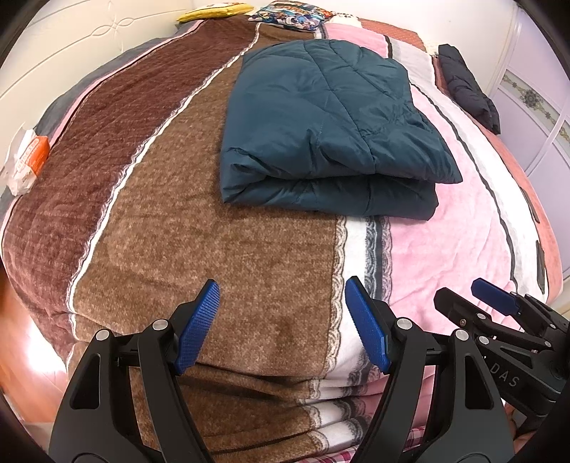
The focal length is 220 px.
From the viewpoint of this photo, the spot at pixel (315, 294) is 0.203 m away.
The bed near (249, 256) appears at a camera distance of 0.210 m.
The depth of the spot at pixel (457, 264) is 0.242 m.
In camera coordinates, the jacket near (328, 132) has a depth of 0.167 m.
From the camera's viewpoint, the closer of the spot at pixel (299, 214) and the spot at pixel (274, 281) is the spot at pixel (274, 281).
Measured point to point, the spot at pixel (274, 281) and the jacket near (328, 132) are 0.143 m apart.
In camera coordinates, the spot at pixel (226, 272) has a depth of 0.199 m.
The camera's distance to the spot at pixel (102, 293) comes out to 0.157 m.
